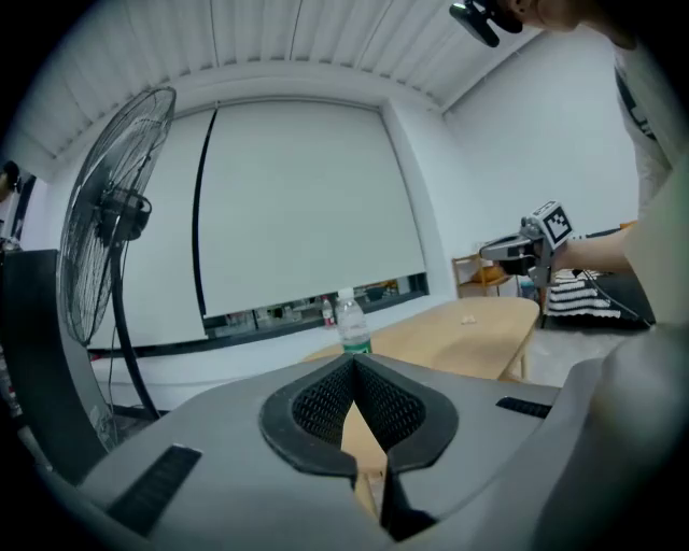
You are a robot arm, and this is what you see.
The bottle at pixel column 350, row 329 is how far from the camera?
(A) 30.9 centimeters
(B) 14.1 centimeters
(A)
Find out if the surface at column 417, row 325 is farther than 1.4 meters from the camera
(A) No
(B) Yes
(A)
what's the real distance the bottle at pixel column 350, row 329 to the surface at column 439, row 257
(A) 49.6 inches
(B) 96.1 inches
(A)
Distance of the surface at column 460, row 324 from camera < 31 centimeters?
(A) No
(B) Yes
(A)
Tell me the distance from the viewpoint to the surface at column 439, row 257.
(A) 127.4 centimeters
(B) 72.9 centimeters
(A)
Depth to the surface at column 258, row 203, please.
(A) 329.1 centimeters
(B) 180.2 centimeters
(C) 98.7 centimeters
(C)
